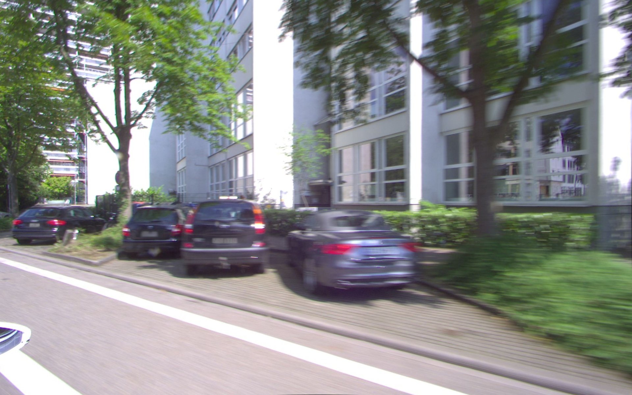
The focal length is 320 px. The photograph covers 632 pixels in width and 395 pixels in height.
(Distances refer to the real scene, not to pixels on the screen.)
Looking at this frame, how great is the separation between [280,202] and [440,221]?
23.4ft

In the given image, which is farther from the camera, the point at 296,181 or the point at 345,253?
the point at 296,181

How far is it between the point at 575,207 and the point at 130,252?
42.4 feet

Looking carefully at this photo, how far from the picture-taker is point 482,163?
597 cm

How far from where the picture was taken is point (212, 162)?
25.8m

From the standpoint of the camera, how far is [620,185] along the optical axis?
9.77 metres

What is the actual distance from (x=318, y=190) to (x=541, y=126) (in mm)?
11215

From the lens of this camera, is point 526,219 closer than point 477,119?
No

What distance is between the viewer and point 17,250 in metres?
10.2

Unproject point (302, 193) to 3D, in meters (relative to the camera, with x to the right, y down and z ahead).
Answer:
(-0.68, -0.47, 15.40)

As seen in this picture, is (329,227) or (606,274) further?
(329,227)

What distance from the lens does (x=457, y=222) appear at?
35.9 feet

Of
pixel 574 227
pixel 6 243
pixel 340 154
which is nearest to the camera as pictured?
pixel 574 227

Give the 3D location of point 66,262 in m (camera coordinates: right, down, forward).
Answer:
(-6.33, 1.44, 8.19)

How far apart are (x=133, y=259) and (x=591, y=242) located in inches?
494

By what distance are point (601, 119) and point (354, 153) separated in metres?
9.50

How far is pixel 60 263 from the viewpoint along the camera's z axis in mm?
8339

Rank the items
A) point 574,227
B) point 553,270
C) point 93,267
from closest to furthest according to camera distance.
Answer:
point 553,270 < point 93,267 < point 574,227

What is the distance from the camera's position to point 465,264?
5.81m

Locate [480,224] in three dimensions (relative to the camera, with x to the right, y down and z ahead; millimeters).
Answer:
(3058, 374, 6042)

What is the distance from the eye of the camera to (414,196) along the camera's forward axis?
13.1 metres

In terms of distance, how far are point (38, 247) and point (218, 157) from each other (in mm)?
14150

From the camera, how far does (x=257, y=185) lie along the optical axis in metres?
17.4
